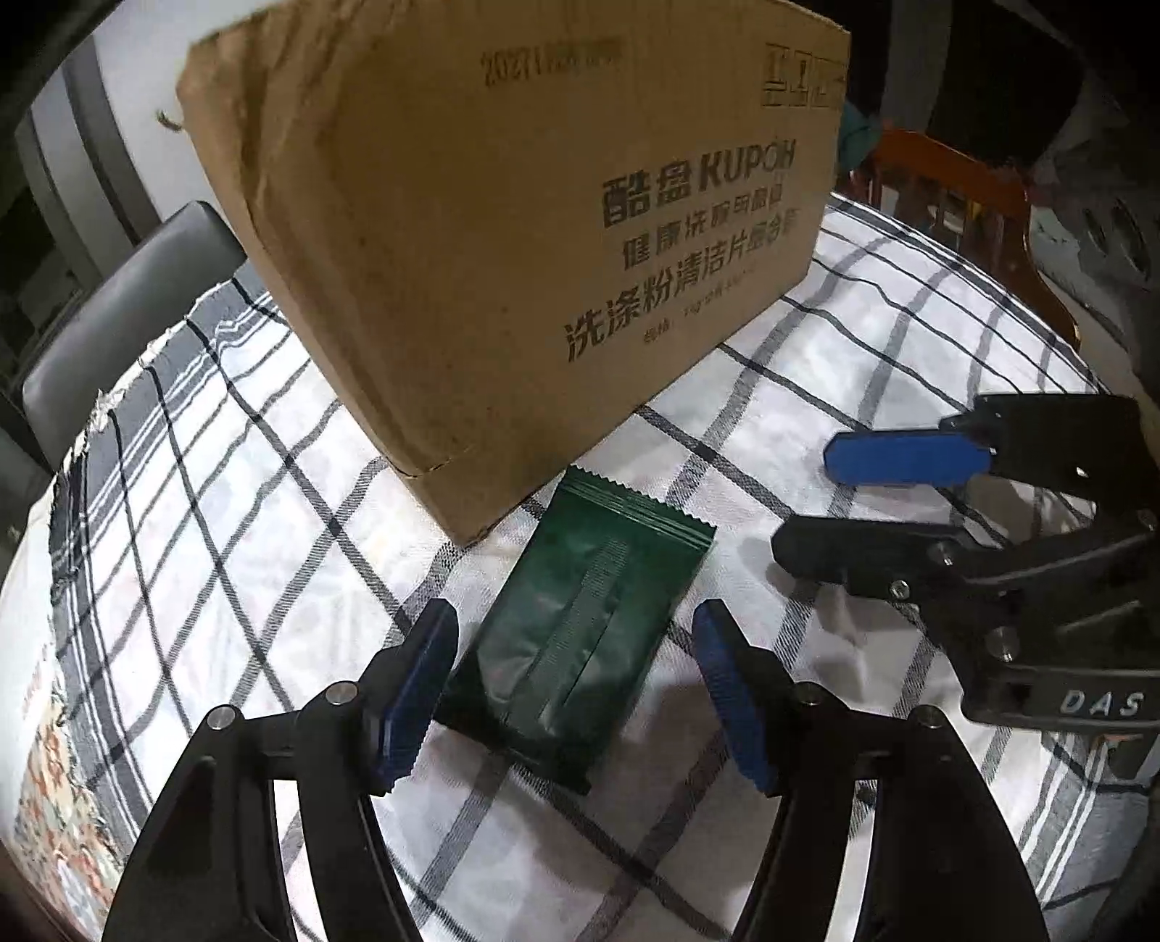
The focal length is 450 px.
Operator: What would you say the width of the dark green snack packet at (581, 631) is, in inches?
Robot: 1.9
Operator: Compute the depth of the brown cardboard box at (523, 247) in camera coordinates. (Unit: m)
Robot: 0.080
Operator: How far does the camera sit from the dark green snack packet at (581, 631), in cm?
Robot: 11.9
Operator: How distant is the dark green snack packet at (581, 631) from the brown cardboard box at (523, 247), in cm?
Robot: 9.7
